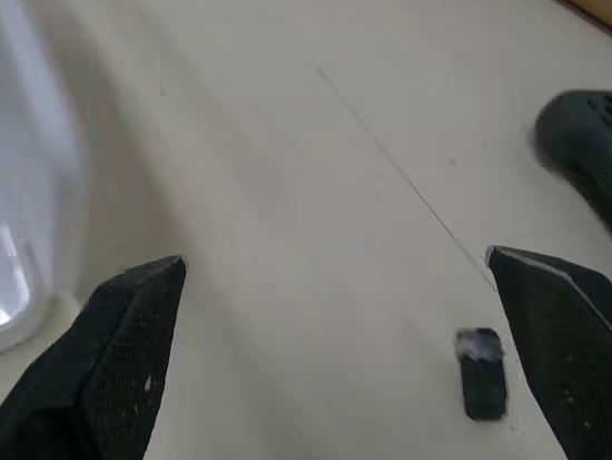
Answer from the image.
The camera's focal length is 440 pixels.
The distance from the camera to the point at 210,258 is 8.1 inches.
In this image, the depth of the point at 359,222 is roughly 9.3 inches.
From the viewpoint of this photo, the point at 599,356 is 2.6 inches away.
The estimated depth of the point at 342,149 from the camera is 10.1 inches.
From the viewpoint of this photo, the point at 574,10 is 15.6 inches away.
